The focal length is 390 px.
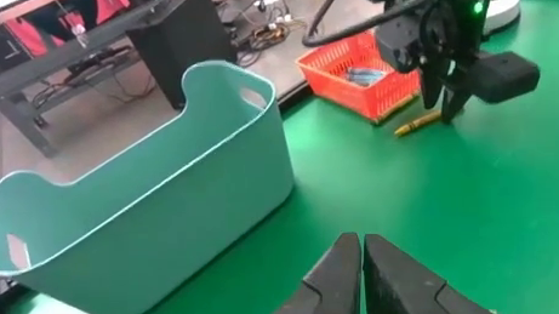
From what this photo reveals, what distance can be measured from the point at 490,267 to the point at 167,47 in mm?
2317

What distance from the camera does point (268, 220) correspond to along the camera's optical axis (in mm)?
422

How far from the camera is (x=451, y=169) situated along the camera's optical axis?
1.264ft

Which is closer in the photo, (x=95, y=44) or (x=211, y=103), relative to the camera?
(x=211, y=103)

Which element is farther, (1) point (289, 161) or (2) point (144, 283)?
(1) point (289, 161)

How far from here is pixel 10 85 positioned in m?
2.583

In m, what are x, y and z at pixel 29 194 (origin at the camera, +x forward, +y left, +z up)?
(0.437, 0.257, -0.040)

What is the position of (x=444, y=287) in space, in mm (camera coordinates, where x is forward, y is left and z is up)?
(69, -31, -24)

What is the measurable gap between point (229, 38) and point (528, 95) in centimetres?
268.6

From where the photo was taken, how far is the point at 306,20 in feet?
10.428

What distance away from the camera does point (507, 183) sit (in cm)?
34.6

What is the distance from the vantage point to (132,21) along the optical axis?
2499 millimetres

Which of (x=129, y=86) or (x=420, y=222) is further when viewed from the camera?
(x=129, y=86)

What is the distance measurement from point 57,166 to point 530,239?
111.95 inches

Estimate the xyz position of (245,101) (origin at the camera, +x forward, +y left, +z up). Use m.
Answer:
(0.470, 0.038, 0.064)

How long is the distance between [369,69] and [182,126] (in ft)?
0.896

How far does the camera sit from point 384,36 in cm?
37.3

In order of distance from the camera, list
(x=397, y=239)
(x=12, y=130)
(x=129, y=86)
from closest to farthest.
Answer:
(x=397, y=239)
(x=129, y=86)
(x=12, y=130)

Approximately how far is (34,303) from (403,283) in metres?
0.499

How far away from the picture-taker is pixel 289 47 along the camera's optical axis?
290.2 cm

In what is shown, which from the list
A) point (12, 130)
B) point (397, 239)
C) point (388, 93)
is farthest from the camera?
point (12, 130)

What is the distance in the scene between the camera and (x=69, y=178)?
2487 mm

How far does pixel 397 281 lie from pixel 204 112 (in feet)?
1.509
